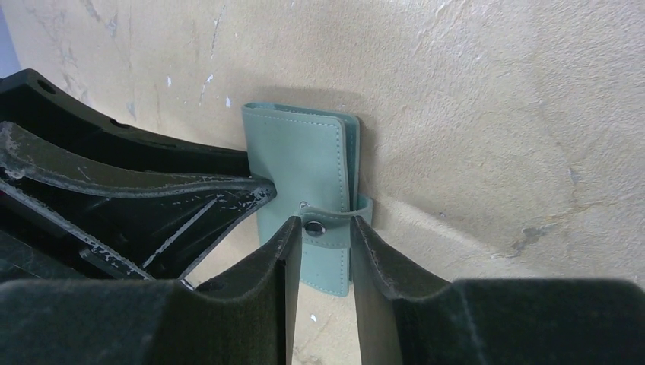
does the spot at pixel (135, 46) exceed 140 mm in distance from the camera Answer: Yes
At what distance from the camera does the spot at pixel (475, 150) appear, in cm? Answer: Roughly 13.4 cm
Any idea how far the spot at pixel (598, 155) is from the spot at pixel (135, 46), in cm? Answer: Roughly 31.1 cm
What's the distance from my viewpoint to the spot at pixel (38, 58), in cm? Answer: Roughly 42.3 cm
